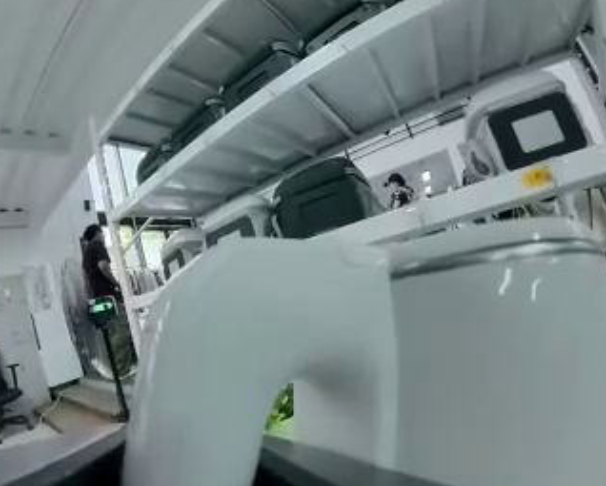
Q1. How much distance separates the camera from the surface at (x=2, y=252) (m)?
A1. 2.48 m

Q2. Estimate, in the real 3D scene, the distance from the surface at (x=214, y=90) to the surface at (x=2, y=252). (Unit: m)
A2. 3.87 m

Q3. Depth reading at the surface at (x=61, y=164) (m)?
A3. 2.36 m

